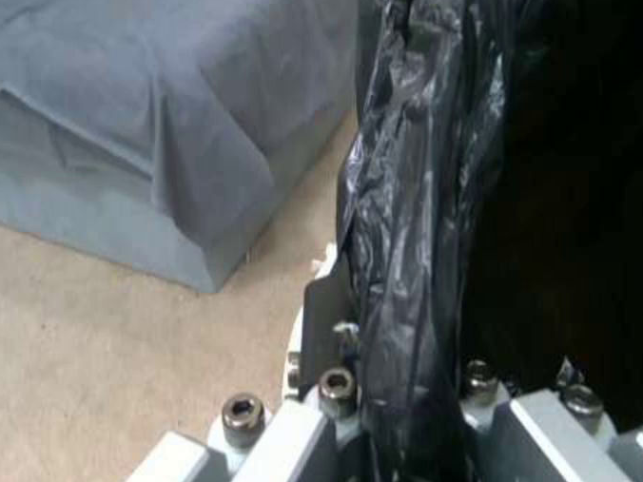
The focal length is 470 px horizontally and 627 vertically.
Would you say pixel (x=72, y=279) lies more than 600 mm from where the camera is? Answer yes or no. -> yes
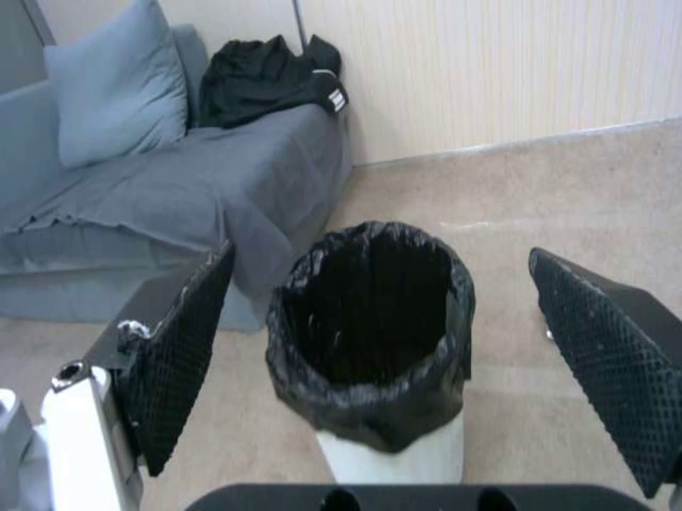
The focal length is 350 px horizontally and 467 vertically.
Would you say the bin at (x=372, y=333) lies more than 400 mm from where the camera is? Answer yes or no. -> yes
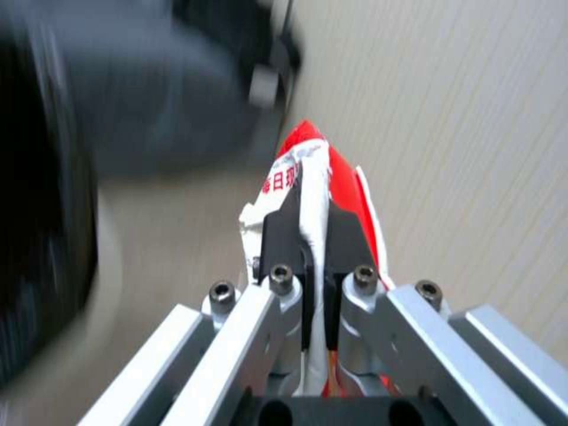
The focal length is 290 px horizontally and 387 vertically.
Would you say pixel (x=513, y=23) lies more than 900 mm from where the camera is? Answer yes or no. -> no
